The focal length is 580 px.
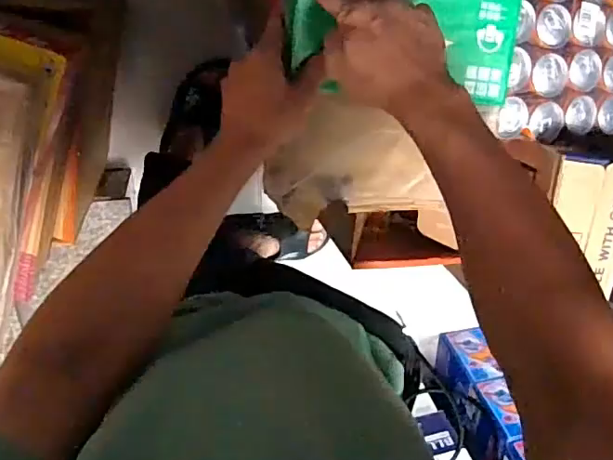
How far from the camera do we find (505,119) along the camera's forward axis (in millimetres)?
655

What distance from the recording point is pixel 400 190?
58.9 cm

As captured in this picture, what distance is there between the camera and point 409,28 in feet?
1.298

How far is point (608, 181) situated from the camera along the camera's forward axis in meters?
0.640

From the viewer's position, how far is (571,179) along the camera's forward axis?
62.7 cm

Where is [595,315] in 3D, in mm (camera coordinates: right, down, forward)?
(171, 53, 307)

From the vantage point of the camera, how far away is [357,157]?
1.875ft

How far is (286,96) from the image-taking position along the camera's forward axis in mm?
477

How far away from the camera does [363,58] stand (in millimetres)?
405

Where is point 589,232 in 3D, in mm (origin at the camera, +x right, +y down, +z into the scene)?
(351, 10, 652)

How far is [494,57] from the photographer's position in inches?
20.91

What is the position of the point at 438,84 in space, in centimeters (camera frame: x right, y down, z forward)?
(9.3, -9.9, 38.3)
